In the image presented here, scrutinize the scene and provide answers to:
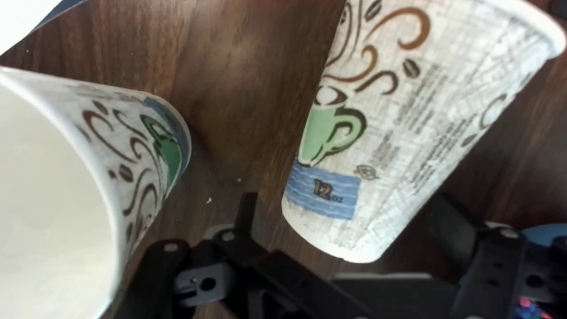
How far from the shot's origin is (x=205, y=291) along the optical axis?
0.12 metres

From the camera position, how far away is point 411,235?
0.21 m

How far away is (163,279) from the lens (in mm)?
92

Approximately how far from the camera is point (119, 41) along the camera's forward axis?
17.9 cm

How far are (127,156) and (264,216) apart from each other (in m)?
0.12

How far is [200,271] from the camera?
111 millimetres

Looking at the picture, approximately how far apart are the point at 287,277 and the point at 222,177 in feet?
0.40

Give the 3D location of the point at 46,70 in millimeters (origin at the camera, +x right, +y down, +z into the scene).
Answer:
(-135, -51, 183)

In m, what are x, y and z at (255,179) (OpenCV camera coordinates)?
(-0.018, 0.011, 0.200)

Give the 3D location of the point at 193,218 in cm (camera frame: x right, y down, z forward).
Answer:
(-5.9, 3.6, 20.7)

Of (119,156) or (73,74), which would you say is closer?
(119,156)

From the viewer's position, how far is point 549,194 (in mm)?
200

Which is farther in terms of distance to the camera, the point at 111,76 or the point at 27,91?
the point at 111,76

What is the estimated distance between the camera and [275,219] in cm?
20.7

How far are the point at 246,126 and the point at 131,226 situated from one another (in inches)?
4.28

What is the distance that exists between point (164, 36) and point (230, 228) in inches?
4.69

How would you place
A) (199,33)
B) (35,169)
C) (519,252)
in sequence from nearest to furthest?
1. (519,252)
2. (35,169)
3. (199,33)

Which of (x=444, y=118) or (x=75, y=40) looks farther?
(x=75, y=40)

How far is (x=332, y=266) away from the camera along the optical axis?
217 millimetres

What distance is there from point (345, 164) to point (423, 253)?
0.13 meters

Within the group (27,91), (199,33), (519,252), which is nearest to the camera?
(27,91)

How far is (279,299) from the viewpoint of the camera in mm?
85

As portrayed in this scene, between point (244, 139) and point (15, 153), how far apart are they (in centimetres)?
10.7
